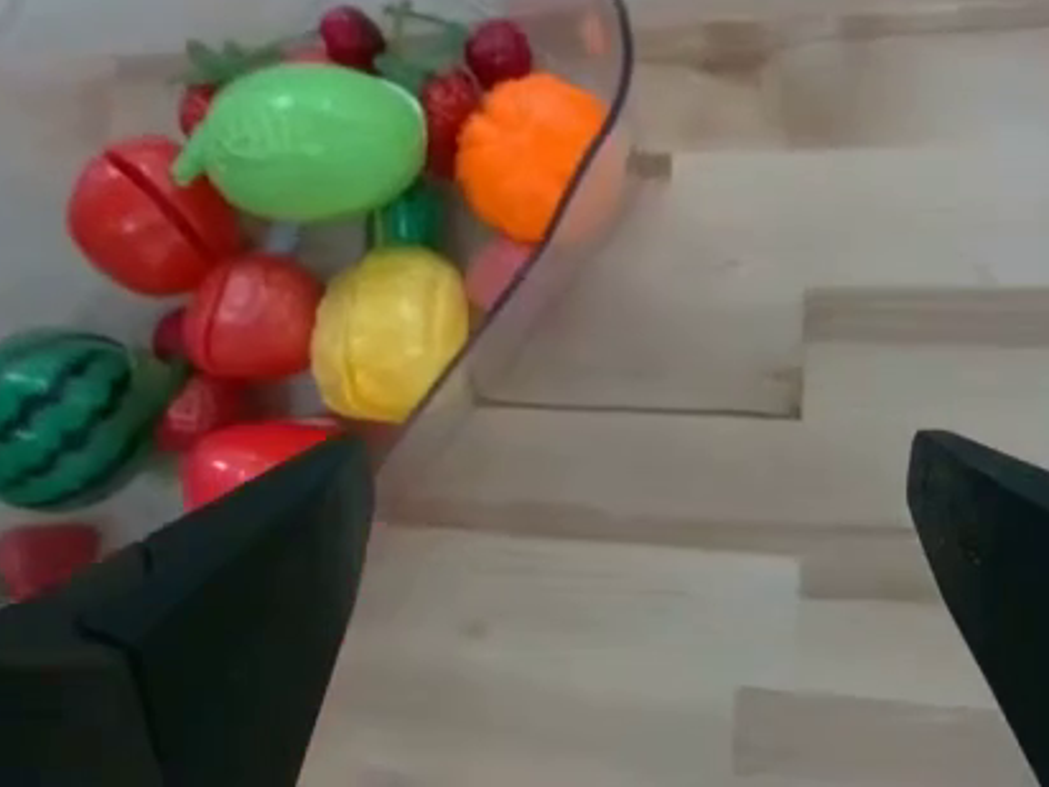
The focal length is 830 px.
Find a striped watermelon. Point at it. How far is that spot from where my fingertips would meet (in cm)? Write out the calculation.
Where the fingertips would meet: at (669, 467), depth ≈ 10.9 cm
Striped watermelon: at (44, 416), depth ≈ 26.0 cm
Ahead = object depth - fingertip depth = 26.0 - 10.9 = 15.1 cm
Right of the fingertips ≈ -18.3 cm
Down from the fingertips ≈ 1.0 cm
Total distance = √(ahead² + right² + down²) = √(15.1² + (-18.3)² + 1.0²) = 23.7 cm
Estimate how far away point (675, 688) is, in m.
0.276
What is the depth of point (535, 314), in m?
0.288
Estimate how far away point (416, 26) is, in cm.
29.9
